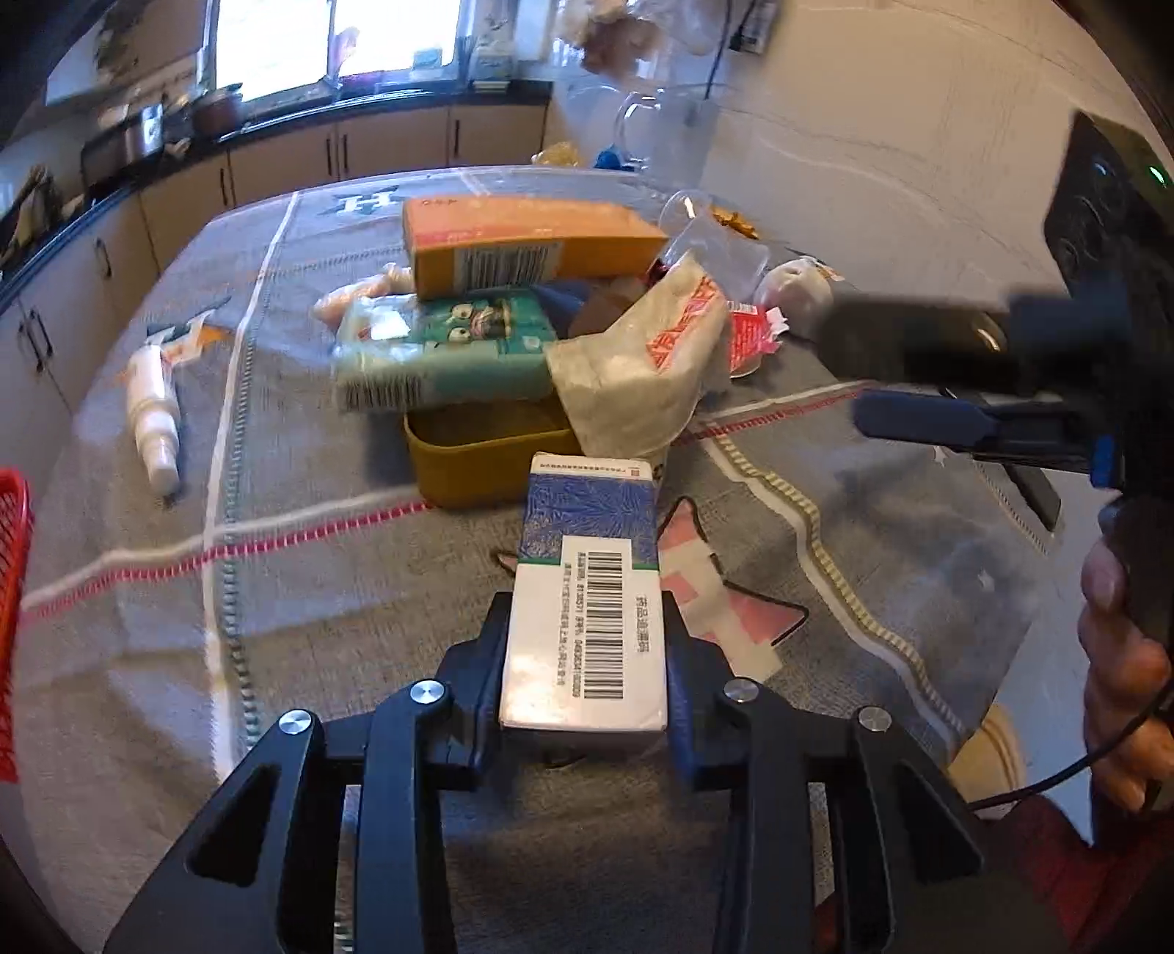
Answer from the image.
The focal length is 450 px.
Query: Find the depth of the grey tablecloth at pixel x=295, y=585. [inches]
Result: Around 4.8 in.
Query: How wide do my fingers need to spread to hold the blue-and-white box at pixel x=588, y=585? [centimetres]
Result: Around 3.4 cm.
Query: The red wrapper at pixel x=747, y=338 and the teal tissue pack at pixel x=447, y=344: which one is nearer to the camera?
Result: The teal tissue pack.
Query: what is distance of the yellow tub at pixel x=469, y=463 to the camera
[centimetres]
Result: Around 13.7 cm.
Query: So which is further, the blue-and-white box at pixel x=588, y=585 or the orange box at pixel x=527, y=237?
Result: The orange box.
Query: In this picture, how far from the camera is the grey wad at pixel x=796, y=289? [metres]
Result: Around 0.250 m.
